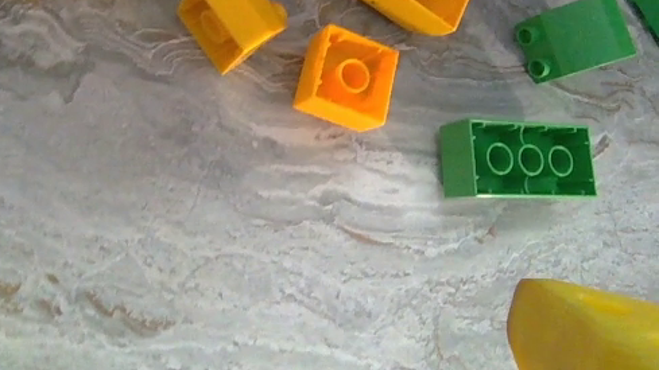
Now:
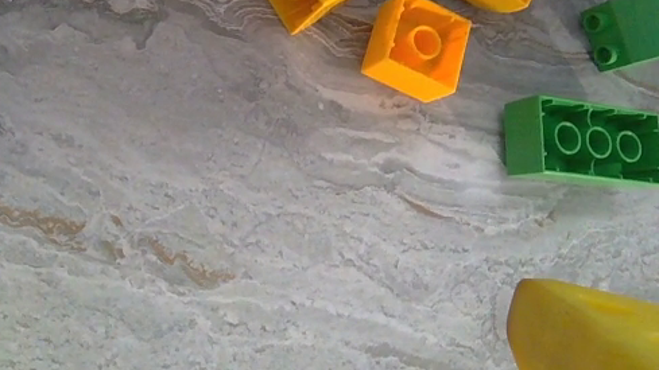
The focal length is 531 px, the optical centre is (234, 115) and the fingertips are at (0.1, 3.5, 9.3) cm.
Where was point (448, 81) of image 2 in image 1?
[377, 113]
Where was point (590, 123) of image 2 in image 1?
[523, 140]
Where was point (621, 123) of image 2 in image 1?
[554, 137]
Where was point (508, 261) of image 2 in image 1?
[450, 281]
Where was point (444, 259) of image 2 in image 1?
[385, 285]
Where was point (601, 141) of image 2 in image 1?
[533, 158]
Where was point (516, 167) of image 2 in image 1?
[451, 190]
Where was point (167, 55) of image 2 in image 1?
[96, 107]
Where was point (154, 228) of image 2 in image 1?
[91, 282]
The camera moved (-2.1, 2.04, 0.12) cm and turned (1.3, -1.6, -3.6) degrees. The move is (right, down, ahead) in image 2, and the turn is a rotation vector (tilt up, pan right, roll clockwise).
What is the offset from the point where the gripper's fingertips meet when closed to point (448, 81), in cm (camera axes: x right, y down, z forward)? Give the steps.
In image 1: (377, 113)
Lens distortion: small
Without the rotation = (377, 113) rotated by (-1.3, 1.6, 3.6) degrees = (393, 135)
Shift in x = 393 - 448 = -55 px
Pixels from centre = 393 - 234 = 159 px
Depth = (focal length · move right - pixels from centre · move ahead) / shift = (531 · (-2.1) - 159 · 0.12) / (-55) = (-1115.1 - 19.08) / (-55) = -1134.18 / (-55) = 20.6 cm
Right of the camera = (x - centre x) · depth / focal length = (448 - 234) · 20.6 / 531 = 8.3 cm
Down from the camera = (y - centre y) · depth / focal length = (81 - 115) · 20.6 / 531 = -1.3 cm
From the fingertips = (right, down, depth) - fingertips = (8.3, -1.3, 20.6) - (0.1, 3.5, 9.3) = (8.2, -4.8, 11.3) cm
Between the fingers? no
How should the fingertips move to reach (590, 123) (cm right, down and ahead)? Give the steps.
In image 1: (523, 140)
Lens distortion: small
Without the rotation = (523, 140) rotated by (-1.3, 1.6, 3.6) degrees = (540, 171)
Shift in x = 540 - 590 = -50 px
Pixels from centre = 540 - 234 = 306 px
Depth = (focal length · move right - pixels from centre · move ahead) / shift = (531 · (-2.1) - 306 · 0.12) / (-50) = (-1115.1 - 36.72) / (-50) = -1151.82 / (-50) = 23.0 cm
Right of the camera ≈ 15.7 cm
Down from the camera ≈ 0.4 cm
From the fingertips = (right, down, depth) - fingertips = (15.7, 0.4, 23.0) - (0.1, 3.5, 9.3) = (15.6, -3.1, 13.7) cm
Between the fingers? no
